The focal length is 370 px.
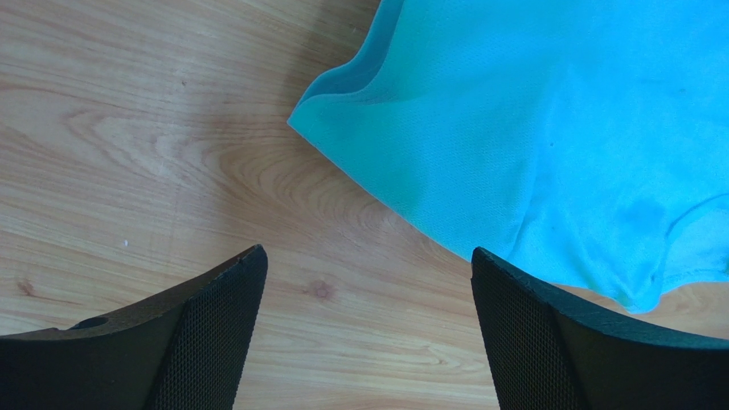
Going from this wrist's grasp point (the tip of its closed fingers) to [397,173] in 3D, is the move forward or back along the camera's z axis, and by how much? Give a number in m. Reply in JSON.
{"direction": "forward", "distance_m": 0.025}

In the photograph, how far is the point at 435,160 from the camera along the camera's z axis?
7.03 inches

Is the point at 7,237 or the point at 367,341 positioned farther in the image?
the point at 367,341

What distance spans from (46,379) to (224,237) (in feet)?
0.423

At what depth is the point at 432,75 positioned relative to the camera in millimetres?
167

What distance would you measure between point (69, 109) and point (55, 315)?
0.096 metres

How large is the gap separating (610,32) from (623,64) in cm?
2.0

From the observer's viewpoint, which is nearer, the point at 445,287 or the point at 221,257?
the point at 221,257

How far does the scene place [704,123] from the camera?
0.222 m

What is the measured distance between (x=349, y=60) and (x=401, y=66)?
0.074 feet

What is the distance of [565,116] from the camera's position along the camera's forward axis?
0.196 metres

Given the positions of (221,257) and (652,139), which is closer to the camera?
(221,257)

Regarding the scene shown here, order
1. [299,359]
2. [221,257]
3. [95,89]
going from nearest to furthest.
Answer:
[95,89]
[221,257]
[299,359]

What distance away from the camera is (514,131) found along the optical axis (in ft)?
0.614

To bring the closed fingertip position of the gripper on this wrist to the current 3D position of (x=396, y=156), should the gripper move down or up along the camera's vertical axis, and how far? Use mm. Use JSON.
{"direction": "up", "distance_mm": 43}

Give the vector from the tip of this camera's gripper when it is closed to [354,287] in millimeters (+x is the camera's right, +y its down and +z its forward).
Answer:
(-8, 25, 56)

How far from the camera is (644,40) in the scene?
0.631 feet

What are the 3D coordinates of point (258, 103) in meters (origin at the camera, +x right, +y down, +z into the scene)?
(-0.048, -0.046, 0.160)

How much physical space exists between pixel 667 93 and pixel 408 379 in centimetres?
23.1

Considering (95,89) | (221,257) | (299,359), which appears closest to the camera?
(95,89)

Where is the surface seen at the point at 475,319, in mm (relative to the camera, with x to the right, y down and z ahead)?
(68, 71, 236)

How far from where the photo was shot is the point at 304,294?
7.82 inches

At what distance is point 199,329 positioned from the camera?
0.091 meters

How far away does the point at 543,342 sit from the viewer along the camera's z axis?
8.7 cm

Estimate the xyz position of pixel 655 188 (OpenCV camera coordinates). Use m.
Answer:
(0.180, -0.013, 0.230)

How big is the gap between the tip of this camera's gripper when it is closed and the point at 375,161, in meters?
0.046

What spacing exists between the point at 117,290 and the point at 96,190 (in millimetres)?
49
